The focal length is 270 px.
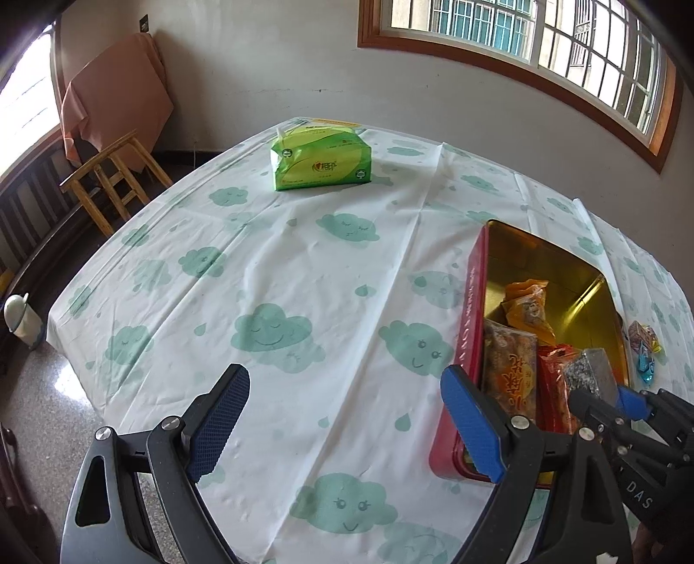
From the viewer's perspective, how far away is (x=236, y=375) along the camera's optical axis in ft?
0.320

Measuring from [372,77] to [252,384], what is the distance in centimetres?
129.8

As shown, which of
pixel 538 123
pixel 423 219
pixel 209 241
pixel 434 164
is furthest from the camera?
pixel 538 123

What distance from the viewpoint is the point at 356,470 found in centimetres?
15.0

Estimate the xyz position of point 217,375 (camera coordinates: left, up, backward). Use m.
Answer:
(0.101, -0.063, -0.188)

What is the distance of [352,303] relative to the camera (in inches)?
9.20

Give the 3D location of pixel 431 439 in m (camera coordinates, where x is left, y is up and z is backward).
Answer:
(-0.061, -0.103, -0.164)

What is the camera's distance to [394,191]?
1.129ft

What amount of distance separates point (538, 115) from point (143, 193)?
5.408ft

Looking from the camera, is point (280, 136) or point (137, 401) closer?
point (137, 401)

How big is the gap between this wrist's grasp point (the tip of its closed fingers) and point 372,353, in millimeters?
78

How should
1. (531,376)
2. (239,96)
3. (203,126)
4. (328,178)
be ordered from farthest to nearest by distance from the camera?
(203,126) > (239,96) > (328,178) > (531,376)

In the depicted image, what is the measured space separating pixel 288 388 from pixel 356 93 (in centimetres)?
130.9

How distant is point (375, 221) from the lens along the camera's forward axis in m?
0.303

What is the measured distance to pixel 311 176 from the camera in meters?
0.330

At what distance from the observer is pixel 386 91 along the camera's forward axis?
945 millimetres

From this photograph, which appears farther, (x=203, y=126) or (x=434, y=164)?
(x=203, y=126)

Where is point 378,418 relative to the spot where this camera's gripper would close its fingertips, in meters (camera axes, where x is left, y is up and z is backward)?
(-0.024, -0.052, -0.043)

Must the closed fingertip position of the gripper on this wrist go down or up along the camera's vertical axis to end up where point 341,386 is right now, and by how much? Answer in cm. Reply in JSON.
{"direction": "down", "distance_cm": 3.2}

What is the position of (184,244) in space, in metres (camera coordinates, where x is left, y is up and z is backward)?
(0.195, 0.061, -0.279)

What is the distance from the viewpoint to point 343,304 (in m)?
0.233

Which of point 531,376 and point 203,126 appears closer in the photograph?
point 531,376

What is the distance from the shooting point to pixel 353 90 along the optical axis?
99.5 centimetres

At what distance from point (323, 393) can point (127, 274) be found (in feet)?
0.910

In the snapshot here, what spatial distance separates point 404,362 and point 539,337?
130mm

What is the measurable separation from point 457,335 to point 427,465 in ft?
0.369

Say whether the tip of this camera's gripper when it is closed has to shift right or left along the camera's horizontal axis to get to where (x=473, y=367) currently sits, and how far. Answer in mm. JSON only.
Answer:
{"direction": "right", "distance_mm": 80}
